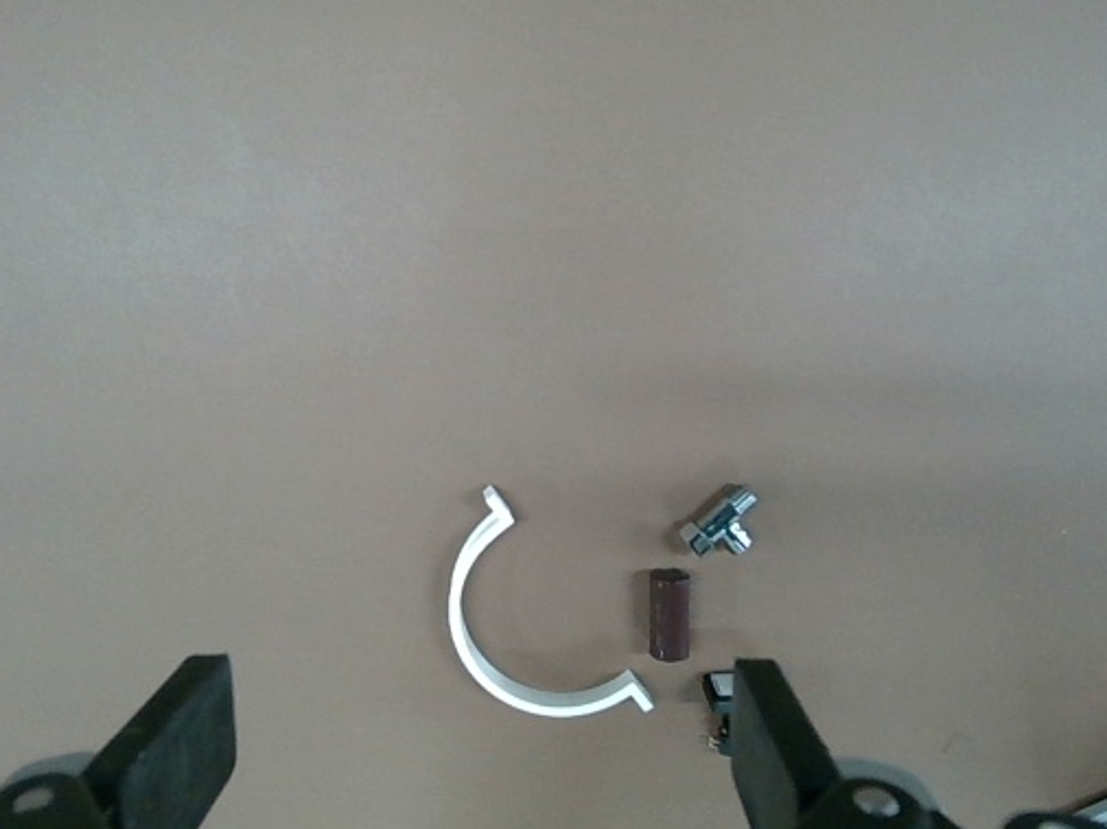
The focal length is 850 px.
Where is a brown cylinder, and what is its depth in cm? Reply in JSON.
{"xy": [668, 582], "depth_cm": 60.4}
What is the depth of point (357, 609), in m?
0.621
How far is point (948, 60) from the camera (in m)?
0.599
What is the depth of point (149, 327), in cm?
59.2
